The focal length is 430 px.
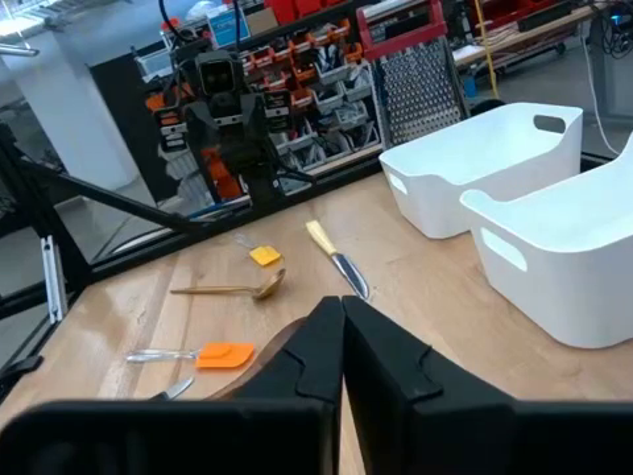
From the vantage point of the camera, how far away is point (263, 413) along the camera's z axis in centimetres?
3.4

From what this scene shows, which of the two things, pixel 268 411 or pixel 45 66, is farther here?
pixel 45 66

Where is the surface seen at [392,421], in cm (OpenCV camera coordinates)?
(1.2, 2.9, 6.6)

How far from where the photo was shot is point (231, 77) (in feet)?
1.840

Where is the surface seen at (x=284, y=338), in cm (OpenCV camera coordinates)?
(-3.1, 9.4, 39.6)

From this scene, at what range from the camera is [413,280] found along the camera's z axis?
427 mm

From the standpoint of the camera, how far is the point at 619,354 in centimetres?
27.5

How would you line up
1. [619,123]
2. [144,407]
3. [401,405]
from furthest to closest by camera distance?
[619,123] > [401,405] > [144,407]

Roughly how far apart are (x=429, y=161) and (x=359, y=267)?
17.8 cm

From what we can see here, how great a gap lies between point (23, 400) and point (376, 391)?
54.5 centimetres

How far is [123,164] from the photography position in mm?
4784

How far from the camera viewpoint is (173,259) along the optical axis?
726 mm

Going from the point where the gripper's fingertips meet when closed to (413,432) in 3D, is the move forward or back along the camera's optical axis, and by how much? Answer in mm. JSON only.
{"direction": "back", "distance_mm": 51}

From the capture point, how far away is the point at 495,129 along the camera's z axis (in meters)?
0.562

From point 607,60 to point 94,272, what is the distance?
3.062 m

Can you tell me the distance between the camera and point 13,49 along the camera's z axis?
13.900 ft

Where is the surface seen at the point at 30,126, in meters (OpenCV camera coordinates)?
(-3.140, -1.225, 4.528)

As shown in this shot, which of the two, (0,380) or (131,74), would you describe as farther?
(131,74)

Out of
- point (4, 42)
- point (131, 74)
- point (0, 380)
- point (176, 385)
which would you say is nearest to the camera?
point (176, 385)

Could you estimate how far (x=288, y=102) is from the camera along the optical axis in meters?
0.591

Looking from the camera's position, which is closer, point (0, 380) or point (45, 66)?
point (0, 380)

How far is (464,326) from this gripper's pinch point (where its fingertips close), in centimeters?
26.4

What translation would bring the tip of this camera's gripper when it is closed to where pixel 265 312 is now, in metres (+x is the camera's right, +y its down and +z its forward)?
(-0.061, 0.062, 0.356)

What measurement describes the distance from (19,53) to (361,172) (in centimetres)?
504.8

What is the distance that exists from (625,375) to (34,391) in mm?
562

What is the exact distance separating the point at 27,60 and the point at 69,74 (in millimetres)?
424

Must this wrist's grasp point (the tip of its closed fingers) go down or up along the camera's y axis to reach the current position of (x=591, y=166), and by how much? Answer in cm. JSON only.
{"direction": "up", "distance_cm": 9.7}
